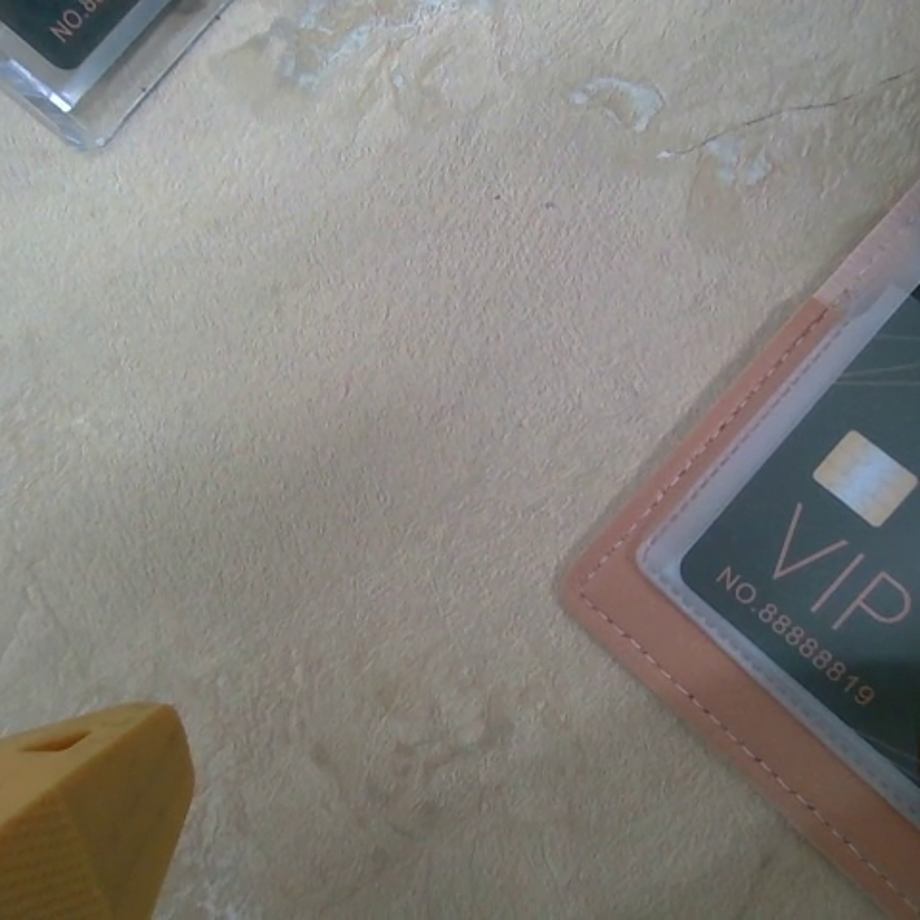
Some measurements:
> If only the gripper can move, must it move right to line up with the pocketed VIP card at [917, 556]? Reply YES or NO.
YES
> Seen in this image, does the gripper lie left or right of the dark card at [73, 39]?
right
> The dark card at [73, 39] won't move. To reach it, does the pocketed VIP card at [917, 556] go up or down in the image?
up
